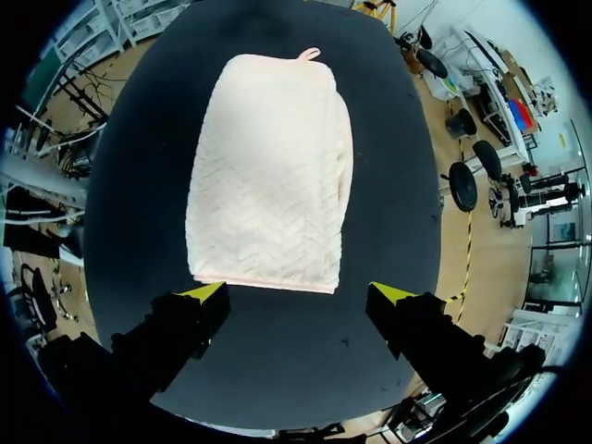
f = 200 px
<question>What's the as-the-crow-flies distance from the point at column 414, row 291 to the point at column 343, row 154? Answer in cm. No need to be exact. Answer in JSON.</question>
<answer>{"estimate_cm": 26}</answer>
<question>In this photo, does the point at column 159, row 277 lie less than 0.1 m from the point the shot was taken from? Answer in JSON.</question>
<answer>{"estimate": false}</answer>
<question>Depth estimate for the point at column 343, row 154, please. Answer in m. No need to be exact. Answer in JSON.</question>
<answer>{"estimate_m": 0.27}</answer>
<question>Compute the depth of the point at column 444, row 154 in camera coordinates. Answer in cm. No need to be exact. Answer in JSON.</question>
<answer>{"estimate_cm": 116}</answer>
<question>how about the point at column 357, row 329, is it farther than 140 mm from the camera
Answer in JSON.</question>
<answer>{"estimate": true}</answer>
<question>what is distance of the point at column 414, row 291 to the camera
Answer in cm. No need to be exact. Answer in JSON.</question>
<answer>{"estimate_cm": 28}</answer>
